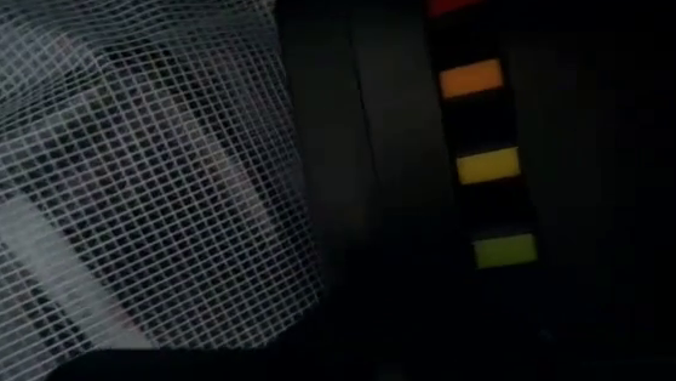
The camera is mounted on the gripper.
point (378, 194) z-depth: 95 mm.
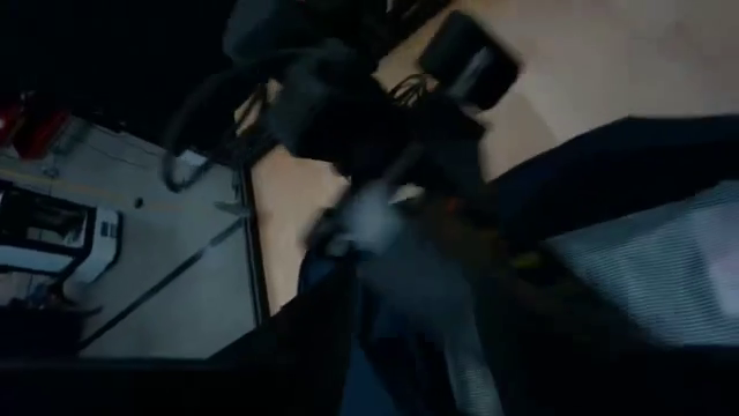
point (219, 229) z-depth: 2398 mm.
